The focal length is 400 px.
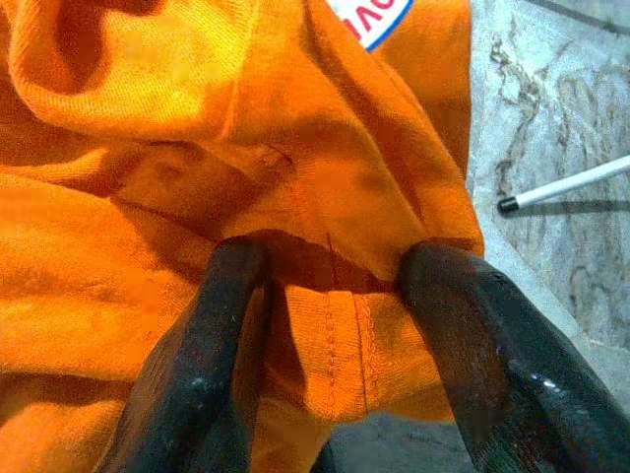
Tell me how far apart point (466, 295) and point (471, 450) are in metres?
0.03

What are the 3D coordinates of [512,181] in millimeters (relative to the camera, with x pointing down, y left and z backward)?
(-113, -379, -789)

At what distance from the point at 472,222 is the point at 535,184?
78.8cm

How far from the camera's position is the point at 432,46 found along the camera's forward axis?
3.80 inches

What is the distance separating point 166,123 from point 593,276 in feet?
2.82

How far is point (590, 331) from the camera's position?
0.71 metres

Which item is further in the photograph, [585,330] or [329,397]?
[585,330]

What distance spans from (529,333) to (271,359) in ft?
0.18

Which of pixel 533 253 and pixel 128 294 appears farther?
pixel 533 253

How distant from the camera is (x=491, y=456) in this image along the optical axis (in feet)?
0.21

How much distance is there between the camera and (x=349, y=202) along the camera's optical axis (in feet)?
0.29

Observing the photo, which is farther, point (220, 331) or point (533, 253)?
point (533, 253)

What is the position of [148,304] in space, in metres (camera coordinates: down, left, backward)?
(0.015, 0.040, -0.094)

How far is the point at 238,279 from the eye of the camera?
78 mm

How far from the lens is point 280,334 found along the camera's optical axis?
0.09 meters

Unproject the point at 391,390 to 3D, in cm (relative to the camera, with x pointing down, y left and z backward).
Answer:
(3.3, -1.6, -8.8)

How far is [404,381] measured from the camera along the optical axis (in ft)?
0.29

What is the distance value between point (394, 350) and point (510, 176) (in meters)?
0.80

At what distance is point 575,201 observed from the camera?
77.9 cm

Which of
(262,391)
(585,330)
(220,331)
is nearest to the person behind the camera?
(220,331)

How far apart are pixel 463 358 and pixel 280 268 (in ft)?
0.16

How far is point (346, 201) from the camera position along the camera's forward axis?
0.09 metres

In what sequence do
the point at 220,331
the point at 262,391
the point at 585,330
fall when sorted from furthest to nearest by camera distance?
1. the point at 585,330
2. the point at 262,391
3. the point at 220,331
